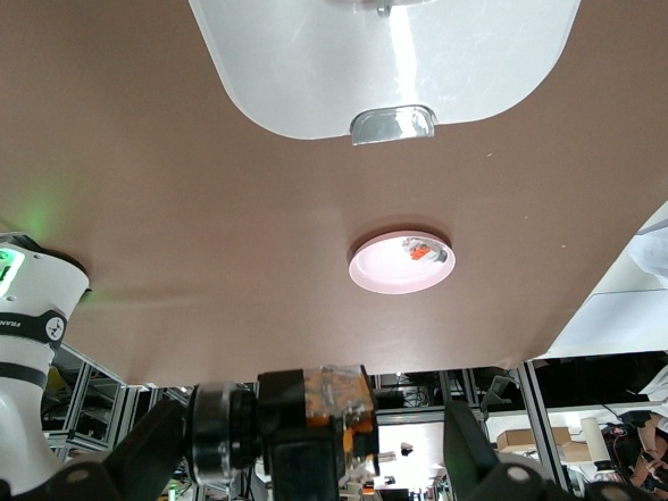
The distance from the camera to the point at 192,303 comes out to 35in.
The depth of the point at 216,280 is 32in.
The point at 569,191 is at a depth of 25in.
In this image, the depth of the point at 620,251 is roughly 30in.
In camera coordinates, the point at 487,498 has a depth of 4in.
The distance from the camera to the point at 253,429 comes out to 7in.
